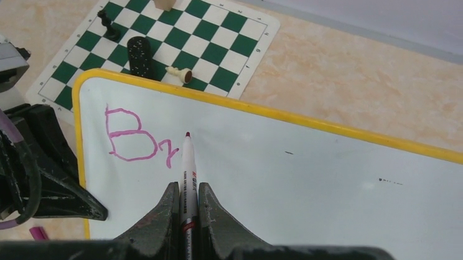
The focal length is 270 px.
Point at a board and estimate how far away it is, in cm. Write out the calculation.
Location: (211, 37)
Endpoints: (45, 67), (275, 34)
Size in the image = sqrt((275 - 45)**2 + (67 - 34)**2) = 232 px
Physical size ~ 41.2 cm
Depth = focal length * physical size / size in the image = 270 * 41.2 / 232 = 47.9 cm
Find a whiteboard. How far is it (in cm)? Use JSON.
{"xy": [317, 186], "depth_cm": 19.9}
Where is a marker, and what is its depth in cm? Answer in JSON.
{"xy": [188, 208], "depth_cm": 10.6}
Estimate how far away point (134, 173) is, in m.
0.238
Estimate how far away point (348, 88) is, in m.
0.418
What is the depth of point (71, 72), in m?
0.473
